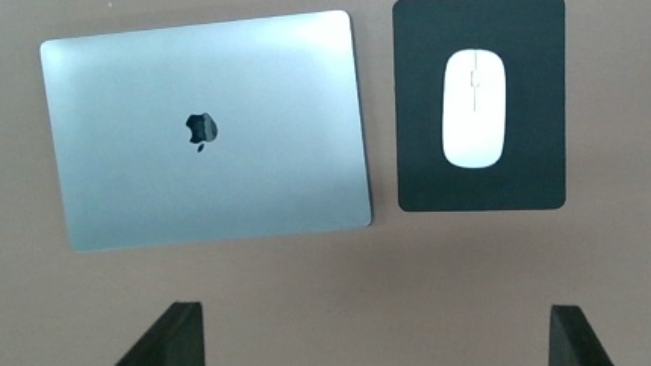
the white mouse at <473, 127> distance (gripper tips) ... 39 cm.
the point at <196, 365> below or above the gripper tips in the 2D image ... Below.
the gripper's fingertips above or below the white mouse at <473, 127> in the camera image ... Below.
